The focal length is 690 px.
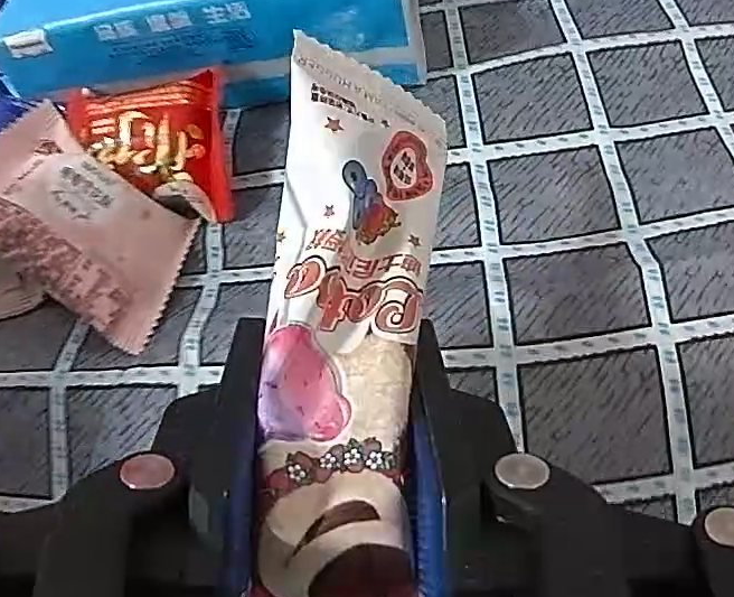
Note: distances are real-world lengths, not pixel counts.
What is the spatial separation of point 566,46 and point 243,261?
137mm

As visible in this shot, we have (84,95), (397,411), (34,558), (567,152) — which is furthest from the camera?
(84,95)

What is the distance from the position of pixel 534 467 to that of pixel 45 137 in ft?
0.612

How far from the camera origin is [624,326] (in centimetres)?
17.6

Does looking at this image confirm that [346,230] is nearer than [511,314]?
Yes

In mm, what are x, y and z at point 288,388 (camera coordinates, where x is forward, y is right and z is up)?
(100, -11, -13)

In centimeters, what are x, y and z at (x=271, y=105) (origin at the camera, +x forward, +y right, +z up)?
(24.4, -3.5, 7.0)

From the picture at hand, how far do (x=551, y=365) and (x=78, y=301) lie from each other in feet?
0.438

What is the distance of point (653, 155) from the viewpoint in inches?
8.04

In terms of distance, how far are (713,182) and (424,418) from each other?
0.480 feet

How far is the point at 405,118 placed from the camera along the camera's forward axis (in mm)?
116

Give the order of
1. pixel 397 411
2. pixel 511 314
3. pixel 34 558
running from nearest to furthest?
pixel 34 558 → pixel 397 411 → pixel 511 314

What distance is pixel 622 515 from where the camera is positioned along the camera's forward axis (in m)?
0.080

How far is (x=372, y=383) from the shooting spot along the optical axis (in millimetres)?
101

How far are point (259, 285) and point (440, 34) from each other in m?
0.121

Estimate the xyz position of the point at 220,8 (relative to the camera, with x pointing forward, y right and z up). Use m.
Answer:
(0.200, -0.046, 0.091)

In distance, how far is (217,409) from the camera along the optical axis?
0.317ft

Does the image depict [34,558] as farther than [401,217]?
No

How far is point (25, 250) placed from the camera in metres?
0.186

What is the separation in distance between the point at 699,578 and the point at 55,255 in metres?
0.181

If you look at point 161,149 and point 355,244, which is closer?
point 355,244

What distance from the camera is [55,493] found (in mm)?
181

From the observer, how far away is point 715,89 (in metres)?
0.212
